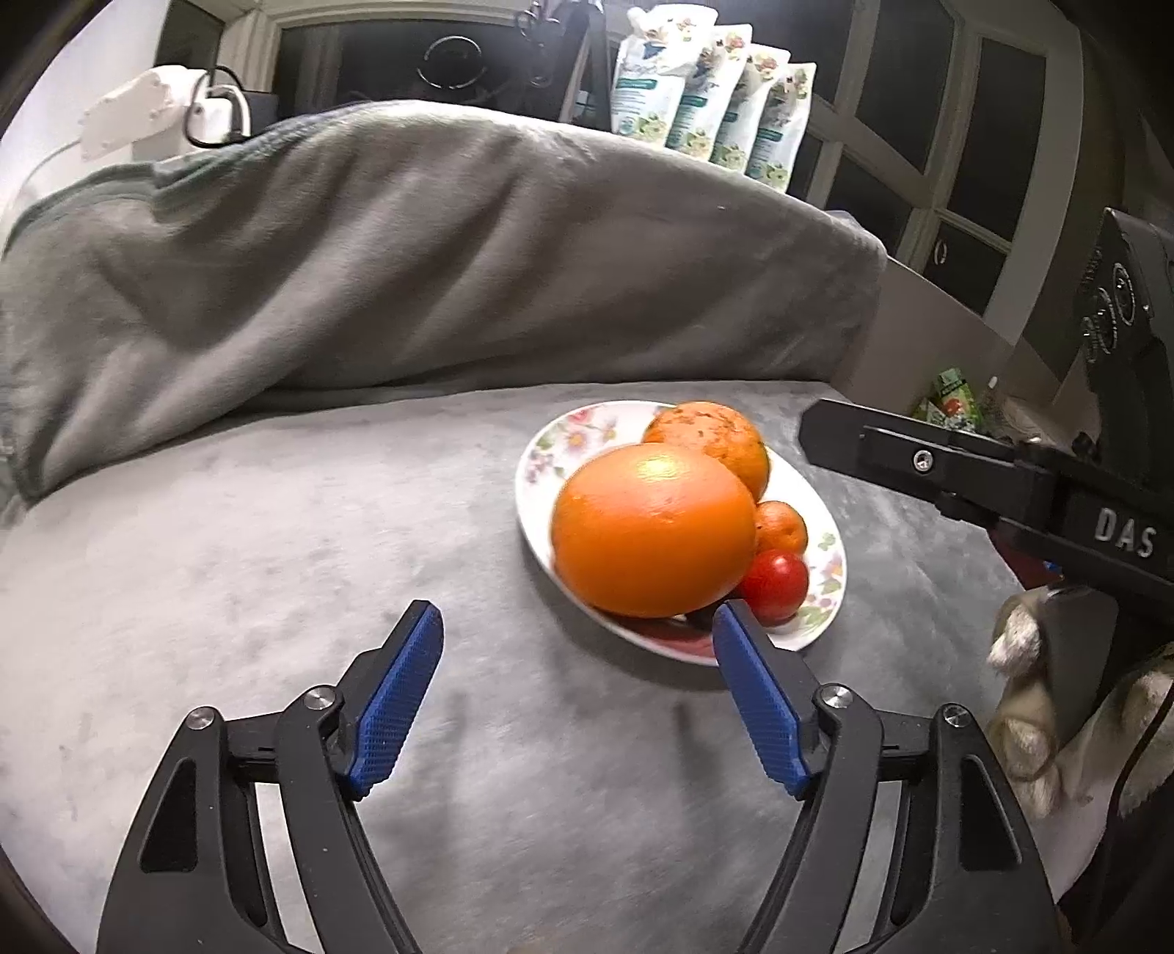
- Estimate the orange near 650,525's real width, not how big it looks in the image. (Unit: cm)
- 7.2 centimetres wide.
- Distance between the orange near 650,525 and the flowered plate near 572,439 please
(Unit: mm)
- Straight line: 118 millimetres.
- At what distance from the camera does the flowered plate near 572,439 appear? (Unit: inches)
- 9.9 inches or so.
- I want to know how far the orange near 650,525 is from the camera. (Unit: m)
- 0.143 metres.
